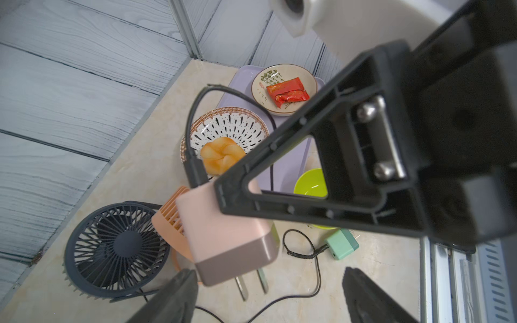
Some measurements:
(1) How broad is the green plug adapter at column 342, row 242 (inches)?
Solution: It's about 1.9 inches across.
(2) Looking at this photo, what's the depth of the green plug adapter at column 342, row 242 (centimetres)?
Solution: Maybe 32.1 centimetres.
